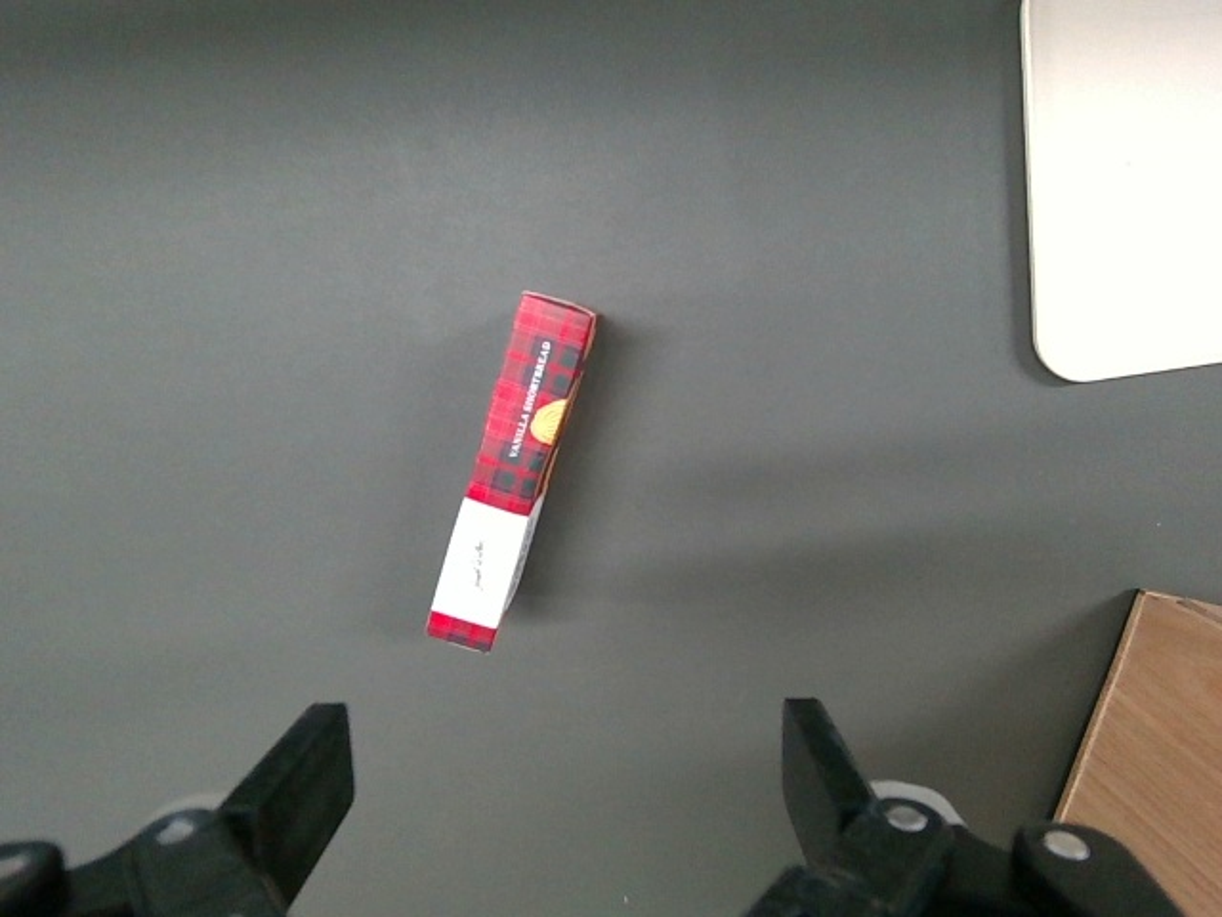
Along the viewing direction, how far away is the tray?
(A) 135 centimeters
(B) 227 centimeters
(C) 48 centimeters
(D) 80 centimeters
Answer:
(C)
How far does the camera sit from the red cookie box?
(A) 42 centimeters
(B) 24 centimeters
Answer:
(A)
How much is the width of the red cookie box?
(A) 1 centimeter
(B) 4 centimeters
(C) 2 centimeters
(D) 3 centimeters
Answer:
(B)
Next: overall length of the red cookie box.
(A) 21 centimeters
(B) 15 centimeters
Answer:
(A)
How far does the tray at column 1129, row 193 sit from the red cookie box at column 510, row 469?
(A) 68 centimeters
(B) 43 centimeters
Answer:
(B)
